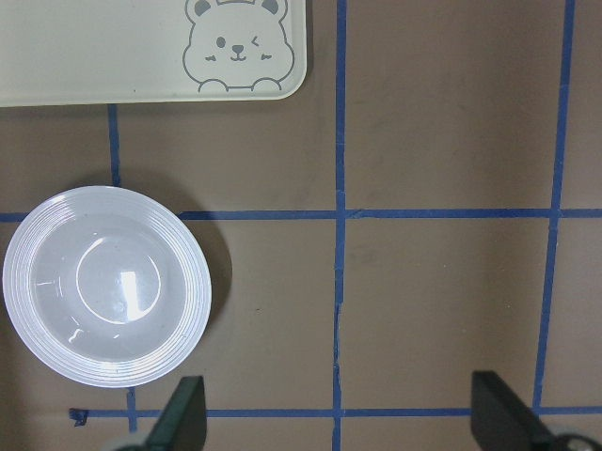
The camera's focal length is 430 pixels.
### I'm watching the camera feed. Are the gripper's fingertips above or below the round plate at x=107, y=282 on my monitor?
below

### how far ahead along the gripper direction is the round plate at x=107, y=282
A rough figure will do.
0.33 meters

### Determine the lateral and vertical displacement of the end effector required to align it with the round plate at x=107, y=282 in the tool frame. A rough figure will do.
0.23 meters to the left and 0.04 meters down

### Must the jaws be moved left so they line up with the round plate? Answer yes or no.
yes

